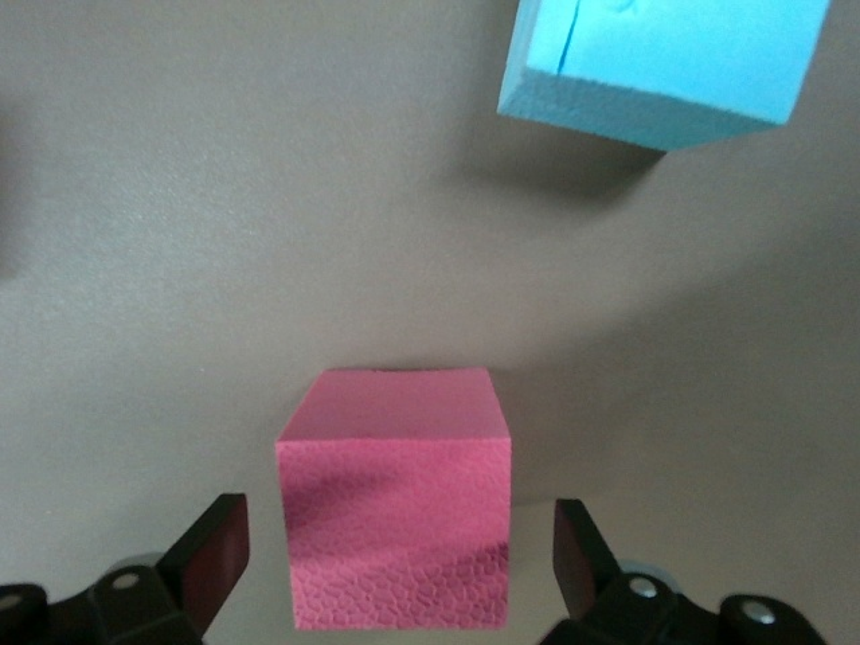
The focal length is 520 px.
Distance, please: fingertips to the red block @ (395, 497). Answer in centimetres. Just the number.
Answer:
3.4
In tool terms, how much left/right and up/down until the tool tip points at the light blue block @ (665, 69), in centimetres? Just the number. Count right and up as positive.
Answer:
(5.9, 12.1)
At what distance from the camera does the light blue block @ (665, 69) appear, in centimetres? Just the number.
Answer:
10.9
